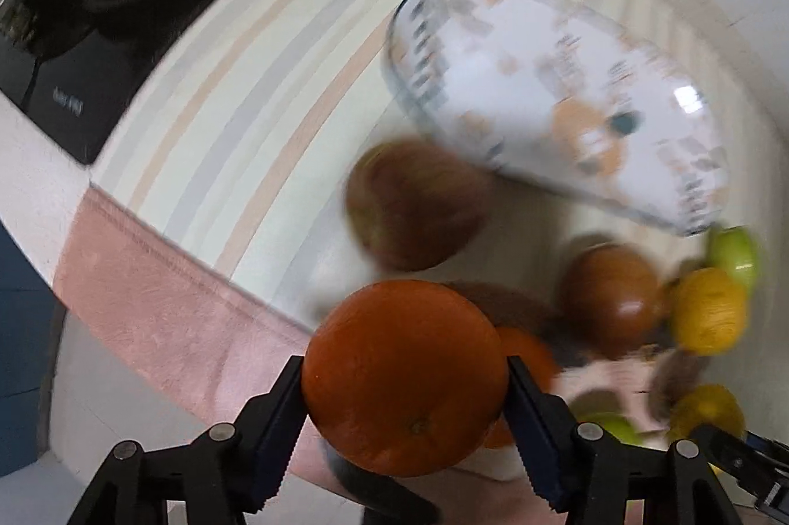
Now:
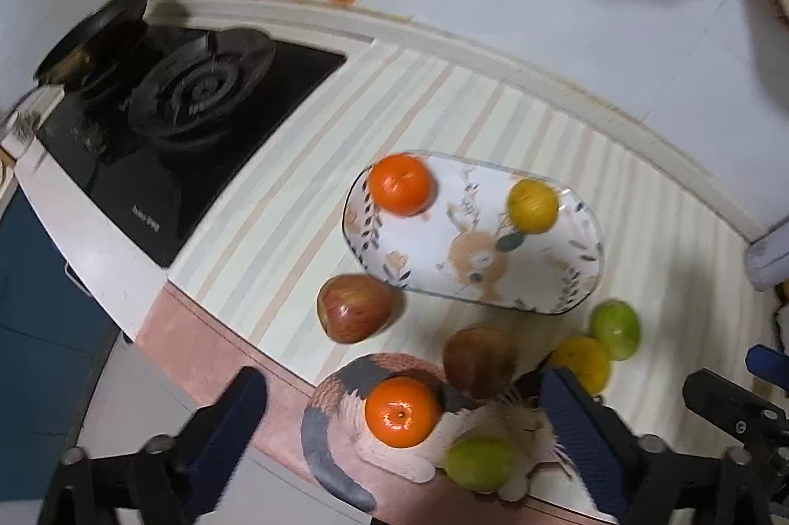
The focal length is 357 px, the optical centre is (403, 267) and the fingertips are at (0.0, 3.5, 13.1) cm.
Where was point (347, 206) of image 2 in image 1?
[391, 35]
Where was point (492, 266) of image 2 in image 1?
[607, 153]
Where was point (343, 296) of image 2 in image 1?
[413, 180]
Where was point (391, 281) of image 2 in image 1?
[473, 158]
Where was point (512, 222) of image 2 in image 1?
[624, 98]
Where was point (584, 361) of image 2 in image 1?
[733, 304]
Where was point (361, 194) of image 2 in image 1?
[411, 24]
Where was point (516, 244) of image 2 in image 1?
[630, 129]
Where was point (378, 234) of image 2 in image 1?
[444, 81]
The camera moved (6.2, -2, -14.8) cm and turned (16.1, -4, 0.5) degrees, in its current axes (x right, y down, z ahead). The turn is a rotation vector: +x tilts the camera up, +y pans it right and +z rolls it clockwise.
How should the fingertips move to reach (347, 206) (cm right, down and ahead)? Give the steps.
Match in image 1: (391, 35)
Lens distortion: significant, but it mostly cancels in the depth
Without the rotation = (391, 35) rotated by (-16.1, 4, -0.5) degrees = (415, 158)
Shift in x = 415 - 347 = 68 px
Pixels from centre = 415 - 403 = 12 px
Depth = (focal length × move right - pixels from centre × move ahead) / shift = (357 × 6.2 - 12 × (-14.8)) / 68 = (2213.4 - (-177.6)) / 68 = 2391 / 68 = 35.2 cm
Right of the camera = (x - centre x) × depth / focal length = (347 - 403) × 35.2 / 357 = -5.5 cm
Down from the camera = (y - centre y) × depth / focal length = (206 - 267) × 35.2 / 357 = -6.0 cm
From the fingertips = (right, down, depth) - fingertips = (-5.5, -6.0, 35.2) - (0.0, 3.5, 13.1) = (-5.5, -9.5, 22.1) cm
Between the fingers? no
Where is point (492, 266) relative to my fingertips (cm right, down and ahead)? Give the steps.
Match in image 1: (607, 153)
Lens distortion: too large to triangulate
Estimated depth ≈ 35.4 cm
Right of the camera ≈ 9.1 cm
Down from the camera ≈ -0.1 cm
From the fingertips = (right, down, depth) - fingertips = (9.1, -0.1, 35.4) - (0.0, 3.5, 13.1) = (9.1, -3.6, 22.3) cm
Between the fingers? no
